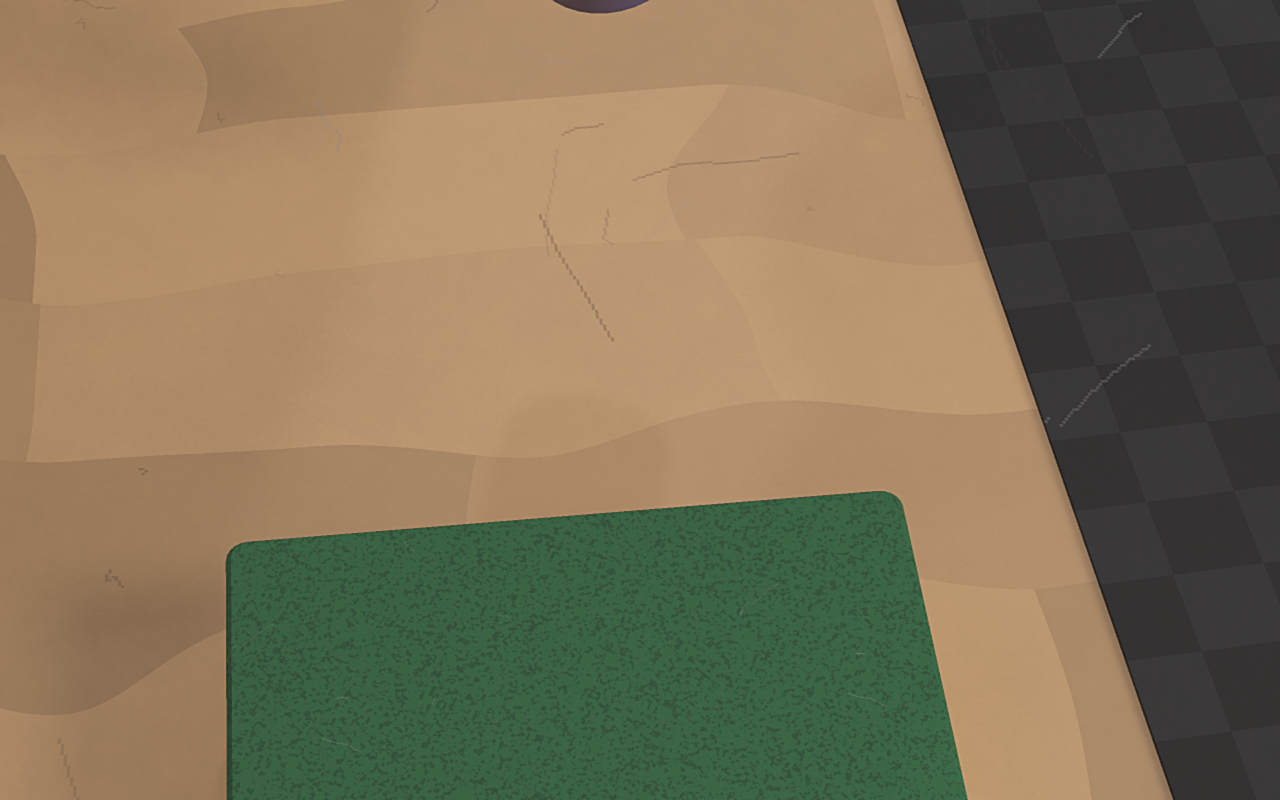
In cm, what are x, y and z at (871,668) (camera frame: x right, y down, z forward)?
(3.7, 4.3, 41.1)

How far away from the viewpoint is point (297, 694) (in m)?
0.407

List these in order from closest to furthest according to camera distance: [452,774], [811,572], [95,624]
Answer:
1. [452,774]
2. [811,572]
3. [95,624]

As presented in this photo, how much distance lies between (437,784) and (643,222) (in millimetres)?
160

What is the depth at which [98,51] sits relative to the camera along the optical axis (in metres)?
0.552

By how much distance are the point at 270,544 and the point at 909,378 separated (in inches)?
5.31

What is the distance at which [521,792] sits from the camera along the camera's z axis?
39.5 cm

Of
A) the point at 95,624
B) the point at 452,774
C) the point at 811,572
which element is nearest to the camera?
the point at 452,774

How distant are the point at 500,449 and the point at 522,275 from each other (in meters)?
0.045

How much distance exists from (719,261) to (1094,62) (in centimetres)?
10.0

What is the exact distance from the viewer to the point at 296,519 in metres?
0.470

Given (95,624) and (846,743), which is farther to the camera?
(95,624)

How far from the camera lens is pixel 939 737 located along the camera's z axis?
1.320 feet

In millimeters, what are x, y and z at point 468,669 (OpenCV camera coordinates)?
(-27, 43, 410)

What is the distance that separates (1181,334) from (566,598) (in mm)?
150

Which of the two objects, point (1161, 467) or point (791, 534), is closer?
point (791, 534)

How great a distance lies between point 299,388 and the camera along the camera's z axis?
491 mm

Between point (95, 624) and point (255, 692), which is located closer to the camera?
point (255, 692)

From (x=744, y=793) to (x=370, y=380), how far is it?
5.30 inches

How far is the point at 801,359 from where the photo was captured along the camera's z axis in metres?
0.497

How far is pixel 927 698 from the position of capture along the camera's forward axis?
1.336ft

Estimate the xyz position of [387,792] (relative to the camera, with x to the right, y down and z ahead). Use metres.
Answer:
(-0.039, 0.060, 0.395)

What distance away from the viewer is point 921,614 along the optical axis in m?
0.418
